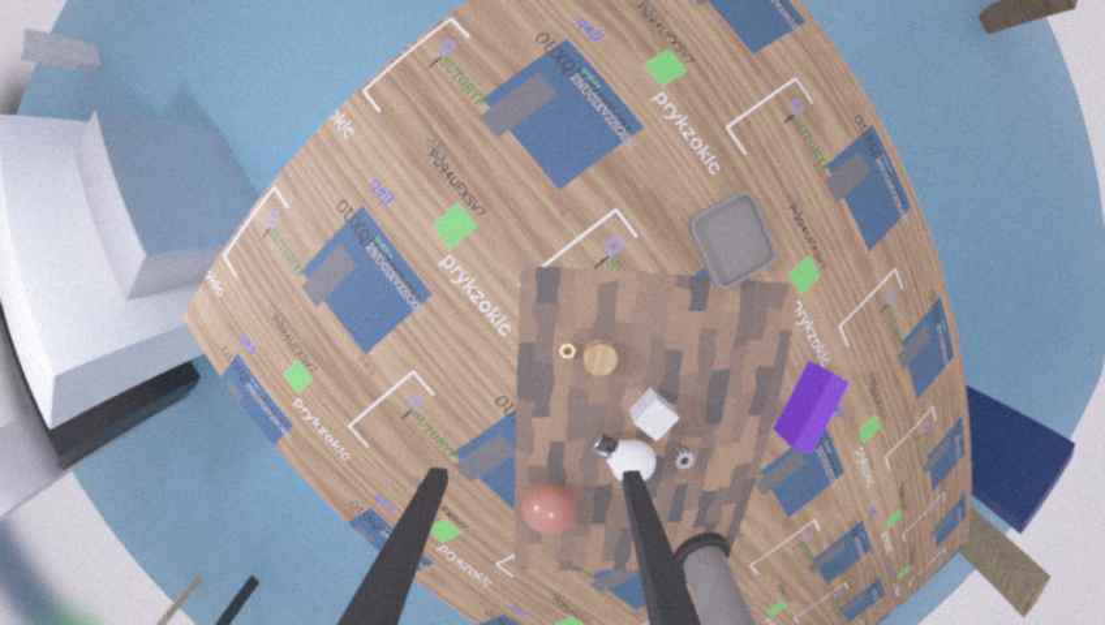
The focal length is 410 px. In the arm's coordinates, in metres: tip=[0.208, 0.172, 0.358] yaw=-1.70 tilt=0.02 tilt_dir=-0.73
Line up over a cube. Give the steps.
Cube: pixel (653, 414)
Where the gripper would land: (546, 314)
Offset right in the image ≈ 0.119 m
Offset up in the image ≈ -0.107 m
Image right, in the arm's axes = (cos(yaw), sin(yaw)) = (cos(-1.70), sin(-1.70)) = (-0.129, -0.992)
Image up, in the arm's axes = (-sin(yaw), cos(yaw)) = (0.992, -0.129)
Move = offset right * image right + offset up * image up = 0.119 * (-0.129, -0.992) + (-0.107) * (0.992, -0.129) = (-0.121, -0.104) m
Target = tip + move = (0.208, 0.172) + (-0.121, -0.104) = (0.087, 0.068) m
Distance to move = sqrt((-0.121)^2 + (-0.104)^2) = 0.160 m
Already lined up (within 0.02 m)? 0.160 >= 0.02, so no
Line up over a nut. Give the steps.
Nut: pixel (567, 354)
Where the gripper would land: (546, 314)
Offset right in the image ≈ 0.023 m
Offset up in the image ≈ -0.045 m
Image right, in the arm's axes = (cos(yaw), sin(yaw)) = (cos(-1.70), sin(-1.70)) = (-0.129, -0.992)
Image up, in the arm's axes = (-sin(yaw), cos(yaw)) = (0.992, -0.129)
Move = offset right * image right + offset up * image up = 0.023 * (-0.129, -0.992) + (-0.045) * (0.992, -0.129) = (-0.048, -0.017) m
Target = tip + move = (0.208, 0.172) + (-0.048, -0.017) = (0.160, 0.155) m
Distance to move = sqrt((-0.048)^2 + (-0.017)^2) = 0.051 m
Already lined up (within 0.02 m)? 0.051 >= 0.02, so no
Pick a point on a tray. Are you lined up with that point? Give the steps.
Tray: pixel (732, 240)
Where the gripper would land: (546, 314)
Offset right in the image ≈ 0.213 m
Offset up in the image ≈ 0.086 m
Image right, in the arm's axes = (cos(yaw), sin(yaw)) = (cos(-1.70), sin(-1.70)) = (-0.129, -0.992)
Image up, in the arm's axes = (-sin(yaw), cos(yaw)) = (0.992, -0.129)
Move = offset right * image right + offset up * image up = 0.213 * (-0.129, -0.992) + 0.086 * (0.992, -0.129) = (0.058, -0.222) m
Target = tip + move = (0.208, 0.172) + (0.058, -0.222) = (0.266, -0.050) m
Distance to move = sqrt(0.058^2 + (-0.222)^2) = 0.229 m
Lined up (within 0.02 m)? 0.229 >= 0.02, so no
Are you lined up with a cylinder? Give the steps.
Cylinder: pixel (600, 357)
Where the gripper would land: (546, 314)
Offset right in the image ≈ 0.058 m
Offset up in the image ≈ -0.044 m
Image right, in the arm's axes = (cos(yaw), sin(yaw)) = (cos(-1.70), sin(-1.70)) = (-0.129, -0.992)
Image up, in the arm's axes = (-sin(yaw), cos(yaw)) = (0.992, -0.129)
Move = offset right * image right + offset up * image up = 0.058 * (-0.129, -0.992) + (-0.044) * (0.992, -0.129) = (-0.051, -0.052) m
Target = tip + move = (0.208, 0.172) + (-0.051, -0.052) = (0.157, 0.120) m
Distance to move = sqrt((-0.051)^2 + (-0.052)^2) = 0.073 m
Lined up (within 0.02 m)? 0.073 >= 0.02, so no
